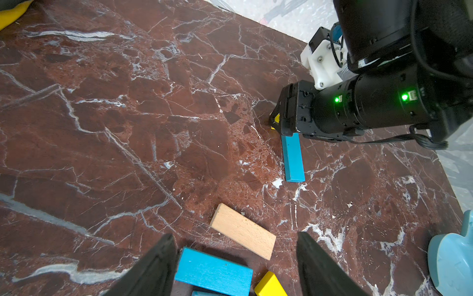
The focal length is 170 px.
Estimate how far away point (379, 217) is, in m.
0.328
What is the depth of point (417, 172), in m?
0.427
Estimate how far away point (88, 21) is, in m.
0.260
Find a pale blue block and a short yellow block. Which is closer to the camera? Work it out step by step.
Pale blue block: at (291, 144), depth ≈ 29.5 cm
Short yellow block: at (271, 282), depth ≈ 20.9 cm
Comparison: 20.9 < 29.5
Closer: short yellow block
